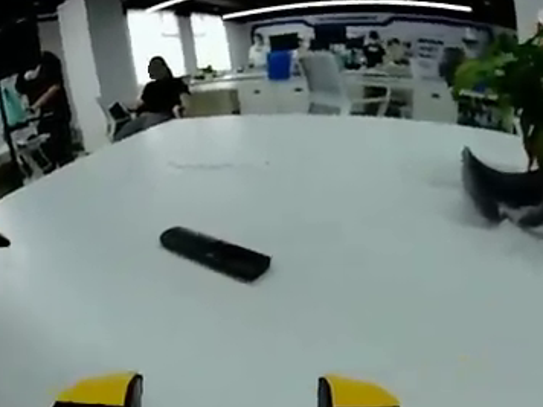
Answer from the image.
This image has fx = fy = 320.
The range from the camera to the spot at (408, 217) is 0.41 m.
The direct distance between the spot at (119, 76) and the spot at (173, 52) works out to 1.73 m.
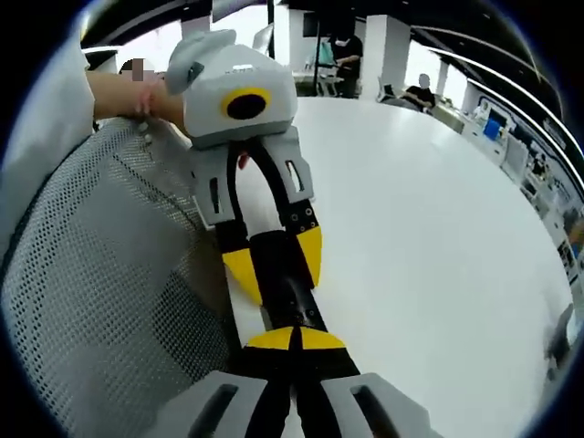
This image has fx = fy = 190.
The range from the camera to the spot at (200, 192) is 0.13 m.
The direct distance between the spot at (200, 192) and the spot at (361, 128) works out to 0.45 m.
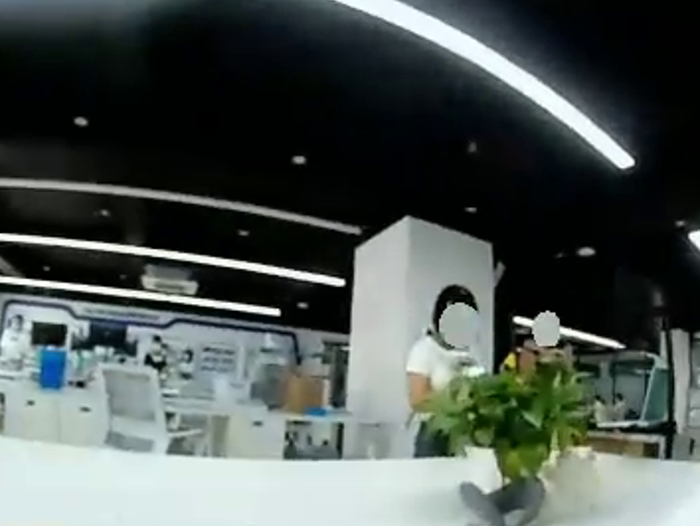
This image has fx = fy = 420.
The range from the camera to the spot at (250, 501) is 0.68 m.
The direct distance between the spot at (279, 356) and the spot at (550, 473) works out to 4.22 m.
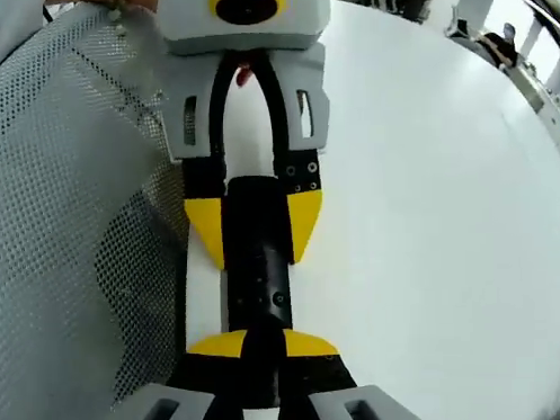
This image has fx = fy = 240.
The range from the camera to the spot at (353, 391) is 0.05 m.
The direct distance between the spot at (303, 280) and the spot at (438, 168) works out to 0.19 m.
